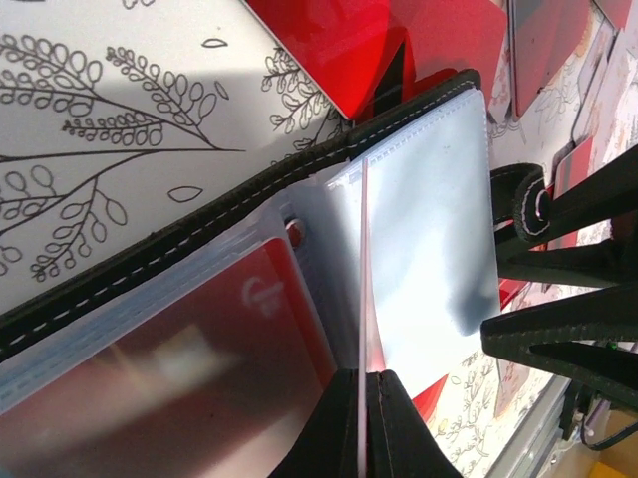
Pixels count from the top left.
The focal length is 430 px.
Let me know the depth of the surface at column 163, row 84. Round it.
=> roughly 7 cm
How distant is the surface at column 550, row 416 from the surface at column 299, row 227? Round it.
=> roughly 39 cm
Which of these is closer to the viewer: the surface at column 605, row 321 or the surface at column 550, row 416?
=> the surface at column 605, row 321
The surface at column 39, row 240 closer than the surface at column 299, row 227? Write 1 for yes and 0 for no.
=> 1
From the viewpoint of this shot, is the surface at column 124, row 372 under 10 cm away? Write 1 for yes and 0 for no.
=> 1
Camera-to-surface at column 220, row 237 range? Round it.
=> roughly 9 cm
